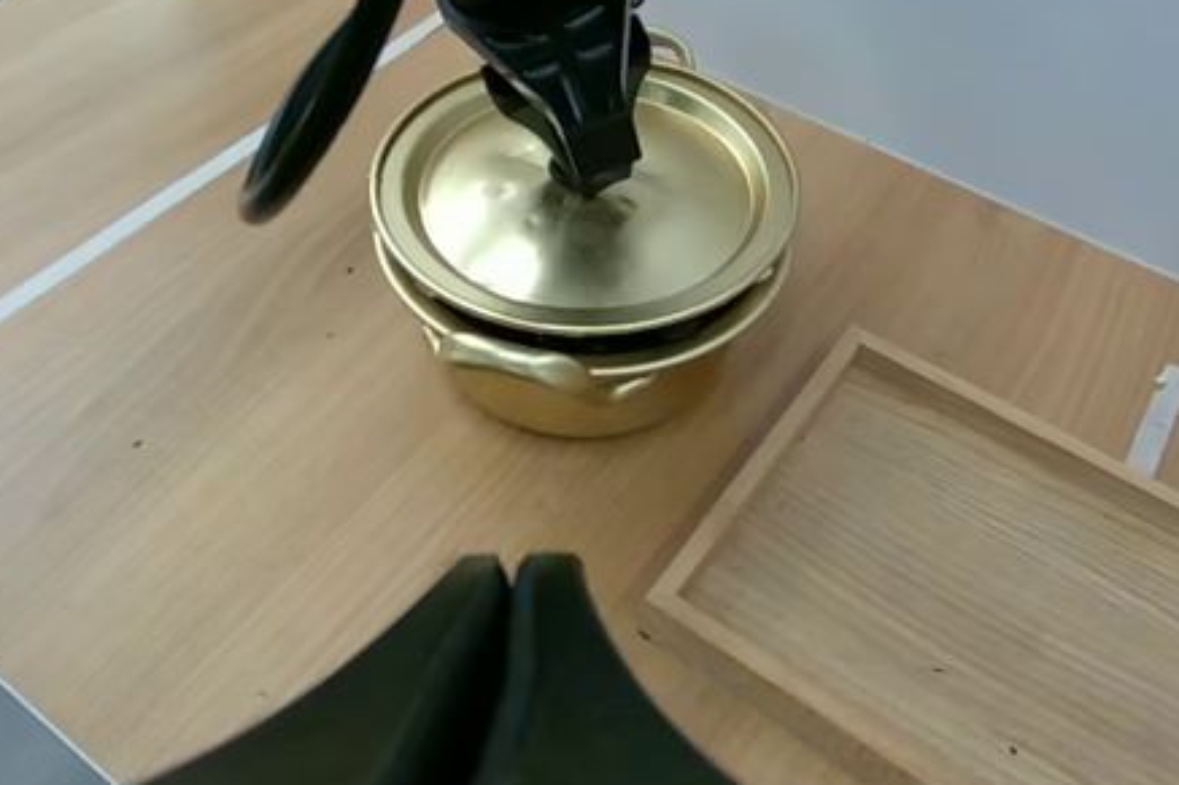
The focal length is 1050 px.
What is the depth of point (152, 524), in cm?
39.2
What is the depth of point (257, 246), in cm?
49.4
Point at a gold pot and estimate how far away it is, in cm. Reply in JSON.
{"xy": [584, 319], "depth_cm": 36.0}
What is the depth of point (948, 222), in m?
0.535
